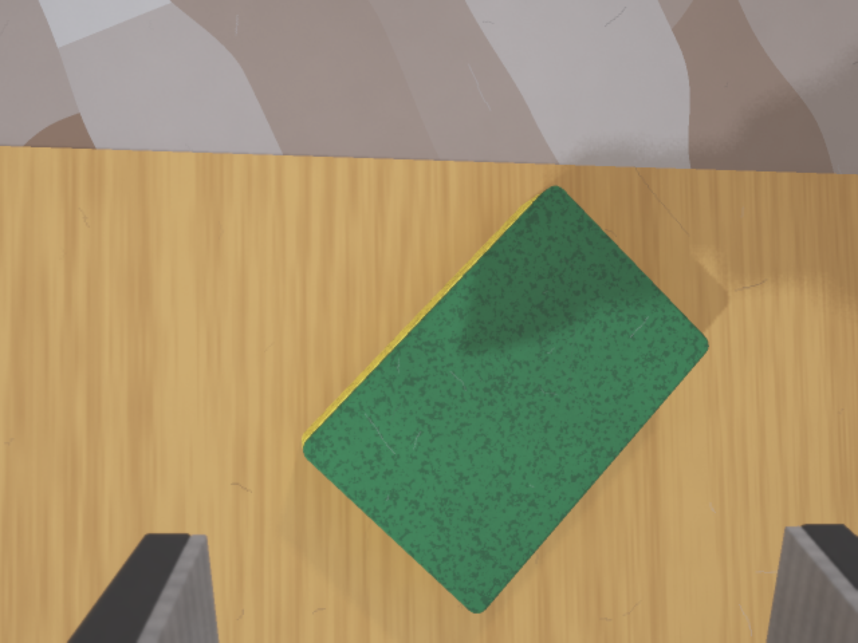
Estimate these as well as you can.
Find the gripper displacement, left-right and up-down in the camera view, that aligns it with the point at (778, 208). I need it in cm.
Answer: 10.6 right / 2.9 up
Please give the three-axis offset from the jaws to the point at (333, 639). I need it in cm.
Answer: 3.4 left / 8.0 down / 8.4 forward
If the gripper were to line up with the sponge seen at (506, 398), would it shift left or right?
Answer: right
If the end effector travels 20 centimeters straight along where it's pointed, does it stop short of the sponge seen at (506, 398)? Yes or no?
Answer: No.
